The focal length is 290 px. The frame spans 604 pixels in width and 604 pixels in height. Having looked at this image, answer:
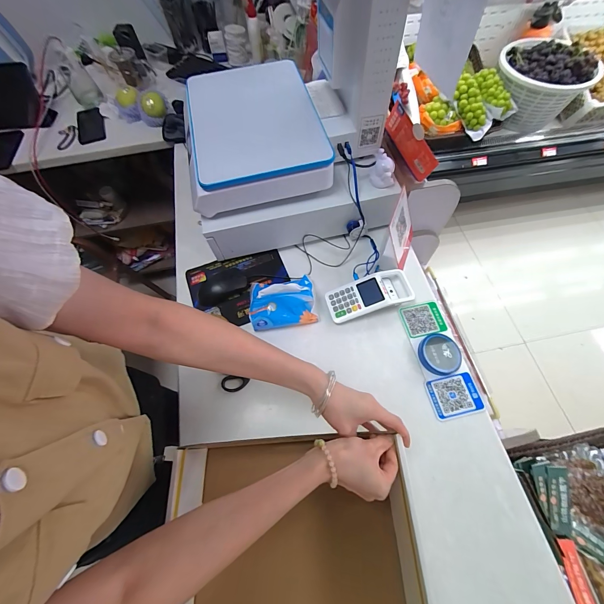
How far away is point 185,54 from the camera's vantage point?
926 millimetres

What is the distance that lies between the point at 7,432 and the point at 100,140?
86.9 cm

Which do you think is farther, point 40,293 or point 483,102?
point 483,102

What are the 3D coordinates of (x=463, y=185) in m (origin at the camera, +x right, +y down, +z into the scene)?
(0.743, -0.539, 1.313)

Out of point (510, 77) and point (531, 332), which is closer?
point (510, 77)

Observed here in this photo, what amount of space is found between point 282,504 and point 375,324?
364 millimetres

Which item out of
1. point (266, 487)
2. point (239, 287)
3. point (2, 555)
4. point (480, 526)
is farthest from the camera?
point (239, 287)

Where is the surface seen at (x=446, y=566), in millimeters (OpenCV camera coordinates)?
(210, 383, 424)

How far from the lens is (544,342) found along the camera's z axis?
128.6cm

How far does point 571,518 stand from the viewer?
53.9 centimetres

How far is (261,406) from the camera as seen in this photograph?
0.541 meters

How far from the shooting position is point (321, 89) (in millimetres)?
605

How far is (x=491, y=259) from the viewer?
1794 millimetres

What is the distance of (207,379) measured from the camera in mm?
544

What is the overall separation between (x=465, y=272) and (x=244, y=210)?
4.160 ft

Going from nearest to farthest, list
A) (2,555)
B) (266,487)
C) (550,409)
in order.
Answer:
1. (2,555)
2. (266,487)
3. (550,409)

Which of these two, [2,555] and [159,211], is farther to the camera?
[159,211]

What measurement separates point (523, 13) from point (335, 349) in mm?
1572

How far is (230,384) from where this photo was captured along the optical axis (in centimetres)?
54.4

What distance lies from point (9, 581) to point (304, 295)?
45.4cm

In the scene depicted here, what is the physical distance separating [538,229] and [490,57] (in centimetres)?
85.2

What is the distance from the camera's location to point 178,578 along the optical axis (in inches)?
10.92

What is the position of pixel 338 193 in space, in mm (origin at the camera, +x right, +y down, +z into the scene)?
(76, -222, 586)
